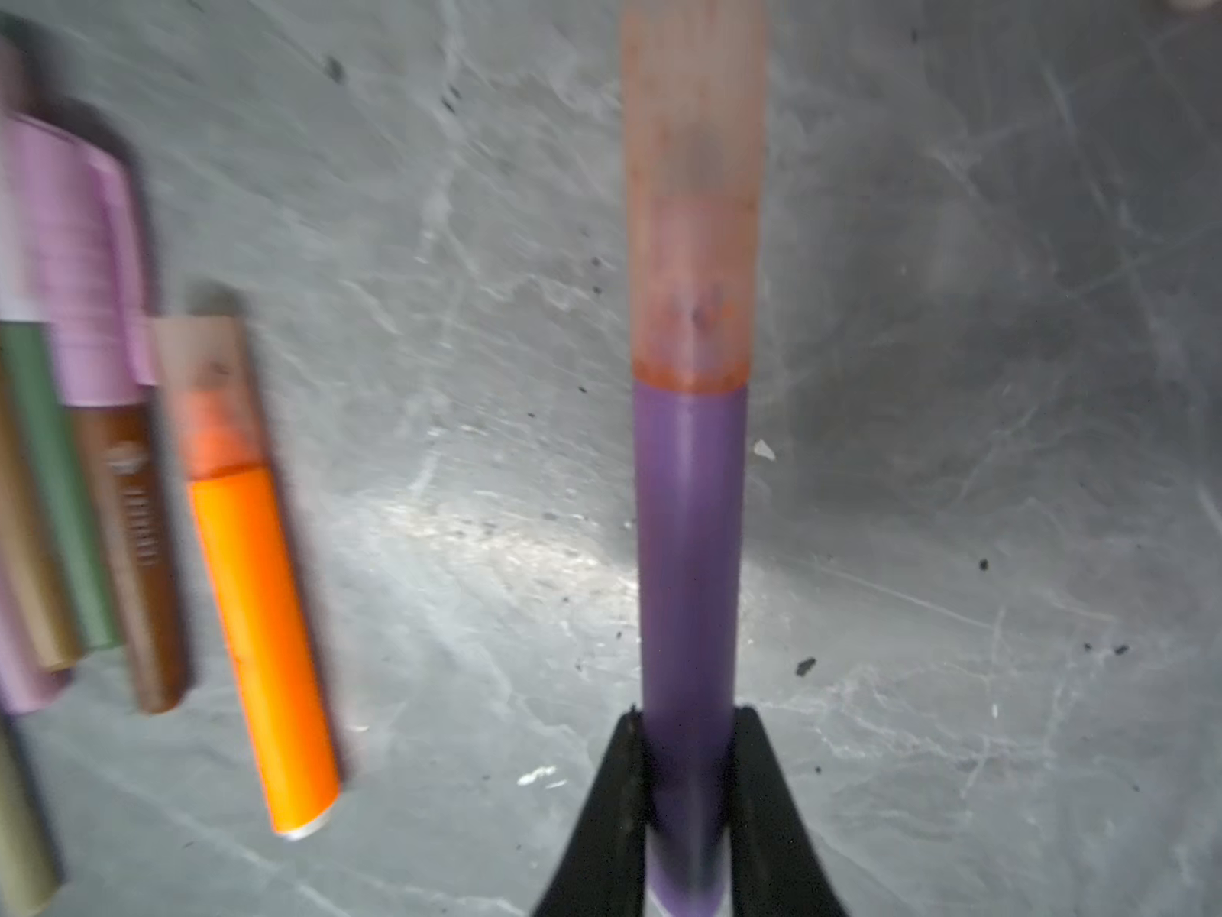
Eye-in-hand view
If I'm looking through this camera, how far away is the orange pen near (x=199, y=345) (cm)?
11.9 cm

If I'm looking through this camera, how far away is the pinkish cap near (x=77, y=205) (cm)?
11.3 cm

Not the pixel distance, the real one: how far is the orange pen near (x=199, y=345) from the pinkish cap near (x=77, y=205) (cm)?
3.5 cm

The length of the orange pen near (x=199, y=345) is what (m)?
0.129 m

